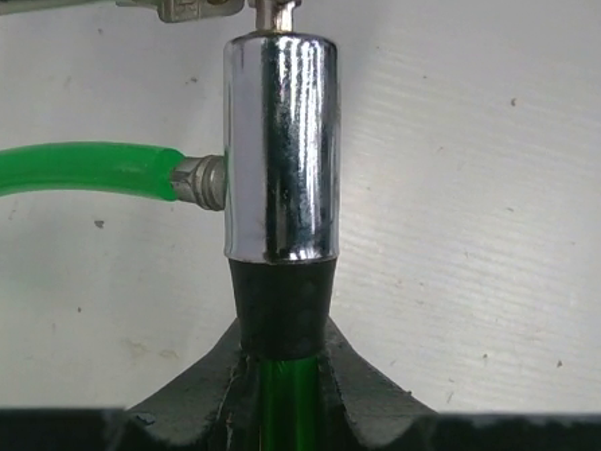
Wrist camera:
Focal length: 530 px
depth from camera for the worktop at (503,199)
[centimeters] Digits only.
21.9
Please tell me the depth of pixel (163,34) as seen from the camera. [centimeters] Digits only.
23.3
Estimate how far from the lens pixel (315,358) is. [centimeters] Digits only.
10.2
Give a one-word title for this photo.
Cylinder
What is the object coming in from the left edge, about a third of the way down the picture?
It is a green hose with a metal fitting on its end.
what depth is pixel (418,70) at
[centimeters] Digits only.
23.1
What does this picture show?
A dark gripper is around a green tube below a shiny metal cylinder with a black collar, with a green hose joined to its side, over a speckled pale surface.
